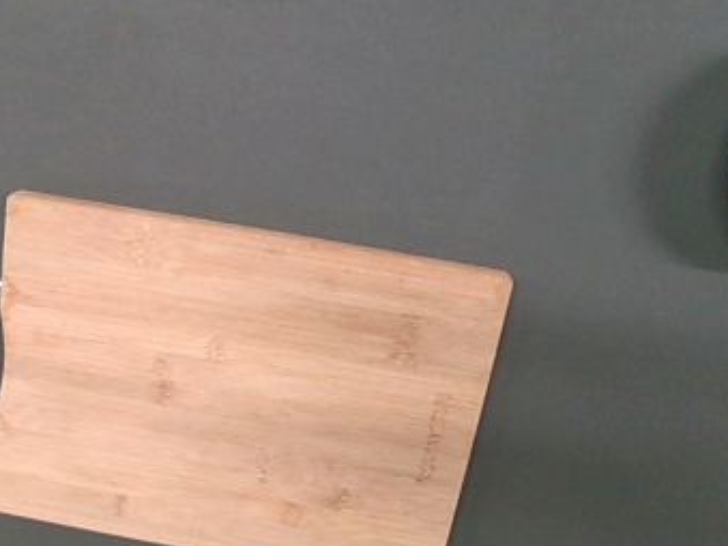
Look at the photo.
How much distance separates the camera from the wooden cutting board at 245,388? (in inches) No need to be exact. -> 22 in
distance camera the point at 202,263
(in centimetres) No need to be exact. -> 54 cm
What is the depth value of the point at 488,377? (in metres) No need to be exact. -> 0.56 m
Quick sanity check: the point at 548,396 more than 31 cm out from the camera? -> yep
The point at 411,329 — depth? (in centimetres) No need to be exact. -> 55 cm
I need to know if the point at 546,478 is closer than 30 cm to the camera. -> nope
